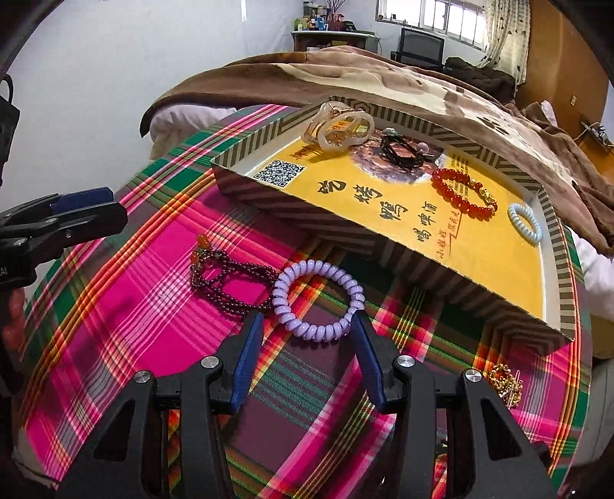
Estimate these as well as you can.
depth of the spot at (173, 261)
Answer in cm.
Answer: I'd estimate 16.0 cm.
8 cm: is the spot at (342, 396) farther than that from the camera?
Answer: yes
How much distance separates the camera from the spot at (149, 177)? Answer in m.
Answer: Somewhere near 0.234 m.
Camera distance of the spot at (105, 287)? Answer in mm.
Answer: 144 mm or so.
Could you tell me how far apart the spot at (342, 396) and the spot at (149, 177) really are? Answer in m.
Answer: That's roughly 0.302 m.
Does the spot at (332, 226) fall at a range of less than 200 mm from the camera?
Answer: yes
